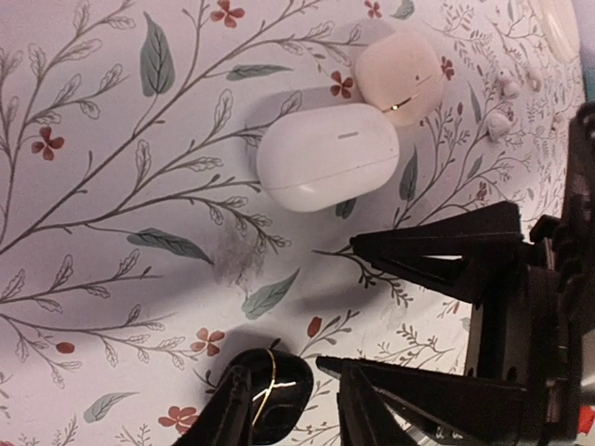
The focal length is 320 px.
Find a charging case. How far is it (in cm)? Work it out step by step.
Pixel: (323, 157)
Endpoints: (316, 110), (339, 202)
Size in the image = √((339 − 316)² + (202 − 110)²) = 95 px
Physical size ≈ 3.7 cm
Distance = focal length × physical size / size in the image = 320 × 3.7 / 95 = 12.5 cm
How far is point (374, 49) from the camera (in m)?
0.13
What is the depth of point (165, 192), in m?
0.11
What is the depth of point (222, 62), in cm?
11.4
